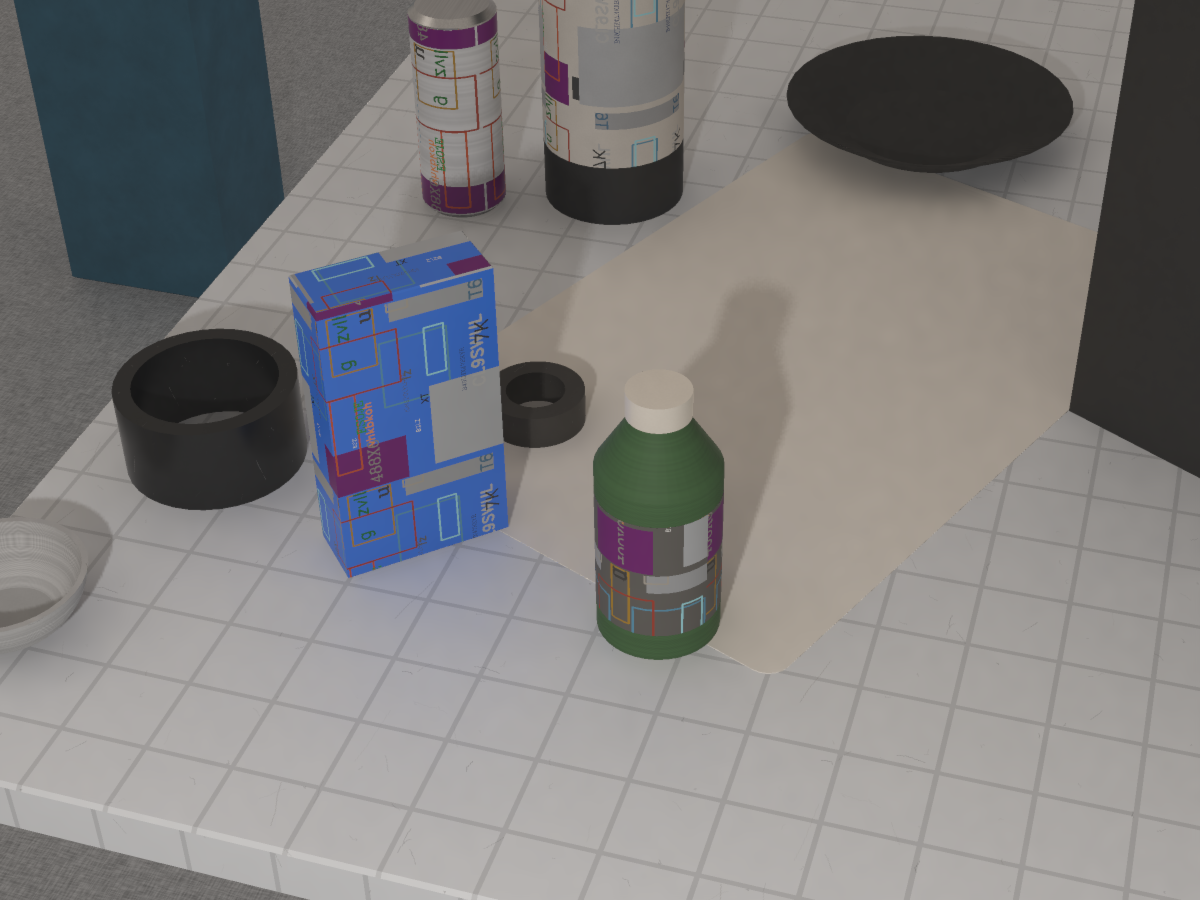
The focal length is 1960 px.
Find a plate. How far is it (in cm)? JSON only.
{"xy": [929, 102], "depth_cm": 132.9}
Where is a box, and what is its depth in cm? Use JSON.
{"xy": [403, 400], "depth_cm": 90.9}
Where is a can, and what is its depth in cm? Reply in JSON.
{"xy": [458, 105], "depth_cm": 117.5}
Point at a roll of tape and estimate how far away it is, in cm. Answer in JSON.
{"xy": [545, 418], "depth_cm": 102.5}
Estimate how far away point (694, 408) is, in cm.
106.1
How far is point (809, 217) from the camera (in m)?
1.219
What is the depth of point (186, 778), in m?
0.852
